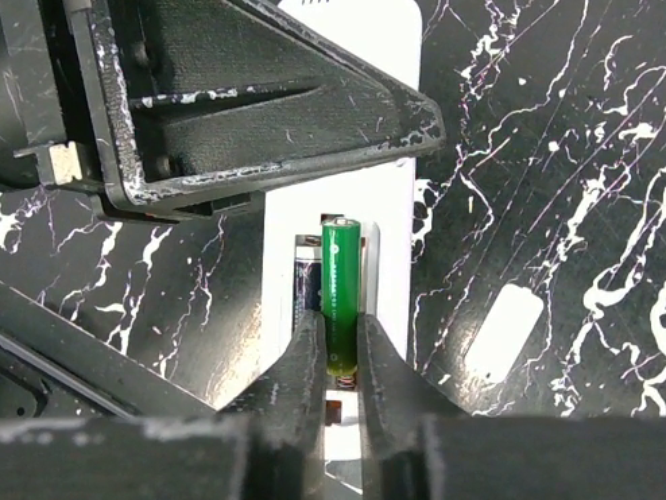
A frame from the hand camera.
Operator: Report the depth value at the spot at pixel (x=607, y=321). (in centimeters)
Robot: 31.7 centimeters
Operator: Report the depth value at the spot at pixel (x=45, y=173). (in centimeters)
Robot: 12.5 centimeters
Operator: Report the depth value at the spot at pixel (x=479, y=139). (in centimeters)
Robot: 34.7 centimeters
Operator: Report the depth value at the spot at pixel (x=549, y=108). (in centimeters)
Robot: 34.0 centimeters
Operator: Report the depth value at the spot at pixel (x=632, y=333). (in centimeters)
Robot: 31.4 centimeters
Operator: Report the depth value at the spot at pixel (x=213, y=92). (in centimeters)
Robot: 13.5 centimeters
